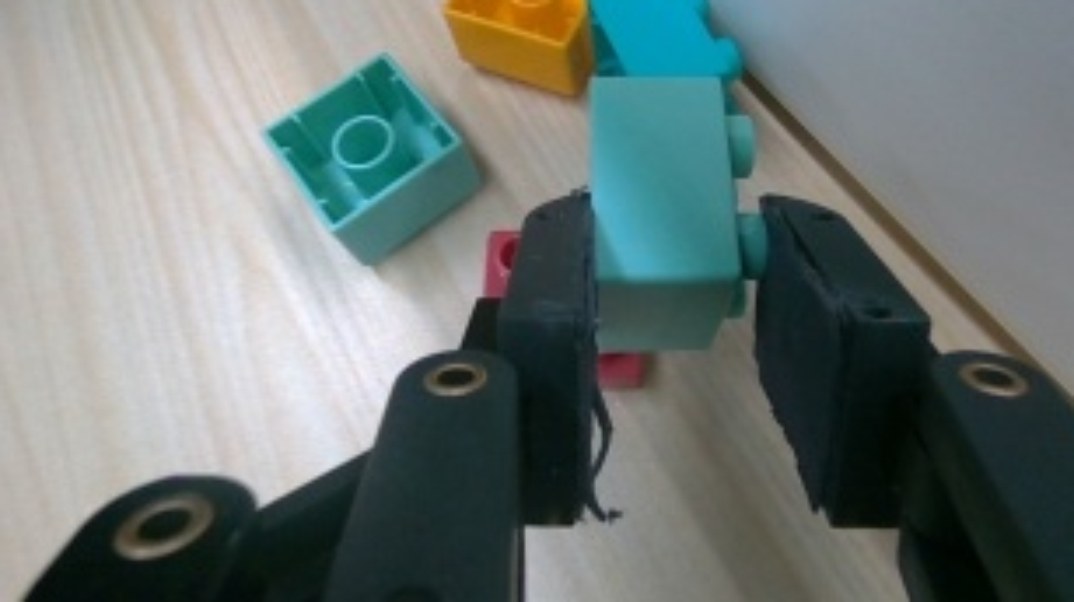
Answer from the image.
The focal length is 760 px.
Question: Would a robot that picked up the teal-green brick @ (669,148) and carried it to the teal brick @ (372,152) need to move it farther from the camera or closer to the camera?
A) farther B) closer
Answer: A

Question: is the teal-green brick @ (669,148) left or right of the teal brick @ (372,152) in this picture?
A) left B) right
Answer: B

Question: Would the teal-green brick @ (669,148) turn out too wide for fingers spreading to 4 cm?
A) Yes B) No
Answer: B

